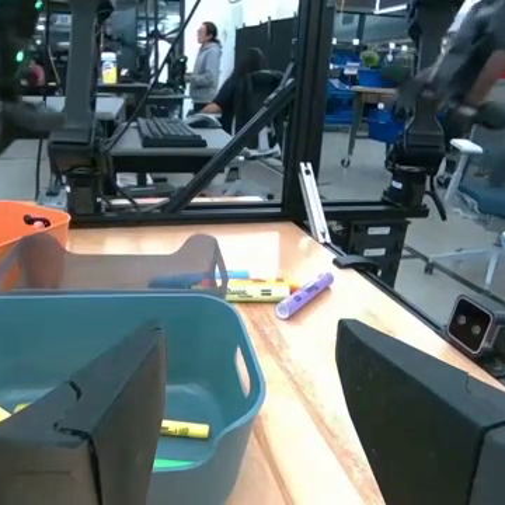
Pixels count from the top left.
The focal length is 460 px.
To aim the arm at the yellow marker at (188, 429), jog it 0.023 meters left and 0.166 meters down.
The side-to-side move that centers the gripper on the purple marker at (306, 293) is 0.102 meters right.
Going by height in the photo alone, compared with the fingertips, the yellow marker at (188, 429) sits lower.
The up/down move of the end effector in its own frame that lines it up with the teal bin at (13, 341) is 0.118 meters down.
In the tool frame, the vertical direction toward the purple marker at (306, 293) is down.
